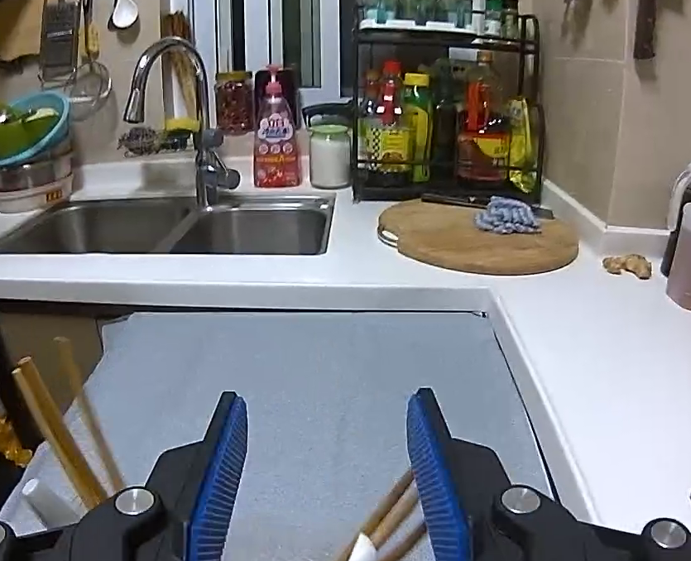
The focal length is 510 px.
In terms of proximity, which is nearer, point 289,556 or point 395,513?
point 395,513

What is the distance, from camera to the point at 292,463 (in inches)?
17.47

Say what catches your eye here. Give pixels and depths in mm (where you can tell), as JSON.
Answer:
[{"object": "round wooden board", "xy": [478, 237], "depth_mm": 796}, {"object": "black condiment rack", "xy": [447, 38], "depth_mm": 951}, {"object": "grey textured mat", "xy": [325, 370], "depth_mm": 577}, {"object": "white countertop", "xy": [640, 370], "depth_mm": 483}, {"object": "double steel sink", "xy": [168, 229]}]

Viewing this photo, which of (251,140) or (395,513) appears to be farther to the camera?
(251,140)

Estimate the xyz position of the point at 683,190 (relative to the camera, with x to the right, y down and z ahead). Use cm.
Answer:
(50.3, -13.3, 62.4)

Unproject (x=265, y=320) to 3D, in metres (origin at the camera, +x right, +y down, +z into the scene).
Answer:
(-0.108, 0.054, 0.677)

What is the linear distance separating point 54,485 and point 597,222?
0.84m

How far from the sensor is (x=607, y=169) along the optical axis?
28.70 inches

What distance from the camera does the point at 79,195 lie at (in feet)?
3.78

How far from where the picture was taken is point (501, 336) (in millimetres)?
604

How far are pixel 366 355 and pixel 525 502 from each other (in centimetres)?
52.7

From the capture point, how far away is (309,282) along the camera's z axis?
690mm

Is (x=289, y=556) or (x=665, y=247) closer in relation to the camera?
(x=289, y=556)

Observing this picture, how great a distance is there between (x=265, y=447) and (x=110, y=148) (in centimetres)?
101.0

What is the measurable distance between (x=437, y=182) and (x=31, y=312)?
84.0 cm

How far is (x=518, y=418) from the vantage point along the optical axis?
0.49 m

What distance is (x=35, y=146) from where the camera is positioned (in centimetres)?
95.6

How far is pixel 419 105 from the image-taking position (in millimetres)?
1010
